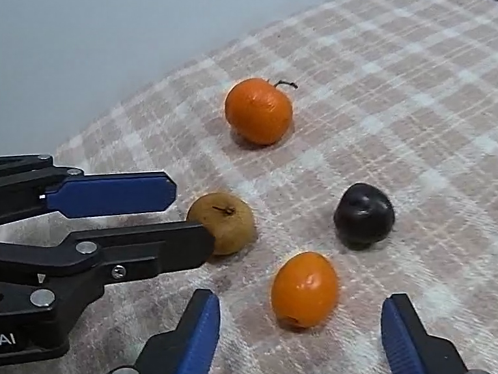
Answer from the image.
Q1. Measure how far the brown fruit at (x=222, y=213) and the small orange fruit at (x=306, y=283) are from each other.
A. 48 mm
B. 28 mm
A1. A.

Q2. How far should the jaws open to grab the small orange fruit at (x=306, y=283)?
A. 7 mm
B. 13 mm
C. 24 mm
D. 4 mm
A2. C.

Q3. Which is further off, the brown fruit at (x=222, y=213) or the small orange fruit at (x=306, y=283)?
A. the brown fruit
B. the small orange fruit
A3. A.

